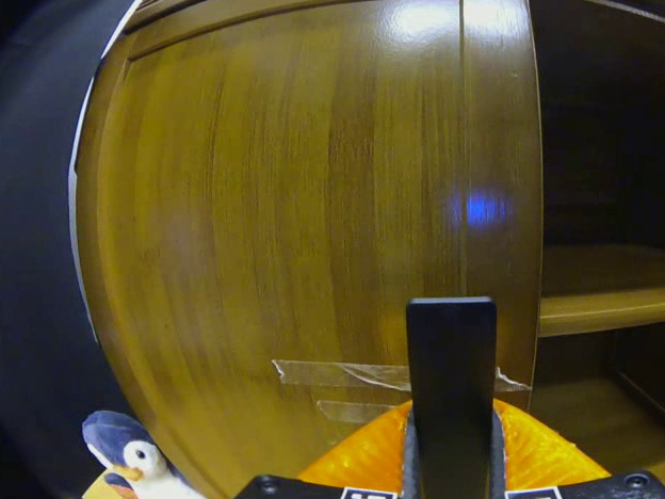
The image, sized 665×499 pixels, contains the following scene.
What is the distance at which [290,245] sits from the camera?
14.8 cm

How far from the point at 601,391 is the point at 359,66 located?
0.562 m

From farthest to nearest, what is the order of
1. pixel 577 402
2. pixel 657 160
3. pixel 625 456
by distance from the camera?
pixel 577 402 → pixel 657 160 → pixel 625 456

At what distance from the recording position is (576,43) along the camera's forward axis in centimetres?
16.9

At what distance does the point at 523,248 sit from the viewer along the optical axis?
4.56 inches

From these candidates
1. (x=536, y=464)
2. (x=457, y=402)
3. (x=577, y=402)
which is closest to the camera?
(x=536, y=464)

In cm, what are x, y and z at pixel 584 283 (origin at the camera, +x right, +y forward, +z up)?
(16.0, 17.5, -2.6)

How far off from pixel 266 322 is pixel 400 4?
0.582 feet

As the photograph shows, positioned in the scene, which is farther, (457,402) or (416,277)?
(416,277)

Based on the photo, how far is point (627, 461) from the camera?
20.5 centimetres

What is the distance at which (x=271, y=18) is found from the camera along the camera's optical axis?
13.5cm

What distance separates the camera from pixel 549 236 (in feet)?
1.364

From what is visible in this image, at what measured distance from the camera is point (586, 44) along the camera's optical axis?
165 millimetres

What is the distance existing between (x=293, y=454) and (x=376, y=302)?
12.9 cm

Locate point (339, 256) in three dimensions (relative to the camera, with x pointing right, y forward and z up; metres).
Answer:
(0.003, 0.143, -0.003)

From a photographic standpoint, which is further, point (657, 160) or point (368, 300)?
point (657, 160)

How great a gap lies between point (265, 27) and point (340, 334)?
0.563 feet

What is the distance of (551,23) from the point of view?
5.83 inches

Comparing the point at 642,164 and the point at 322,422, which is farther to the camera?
the point at 642,164

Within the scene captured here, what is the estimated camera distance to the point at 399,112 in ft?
0.416

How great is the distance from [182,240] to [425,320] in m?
0.127

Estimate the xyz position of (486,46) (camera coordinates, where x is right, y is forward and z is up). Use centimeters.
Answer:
(5.5, 10.9, 9.8)

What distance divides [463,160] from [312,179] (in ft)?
0.203
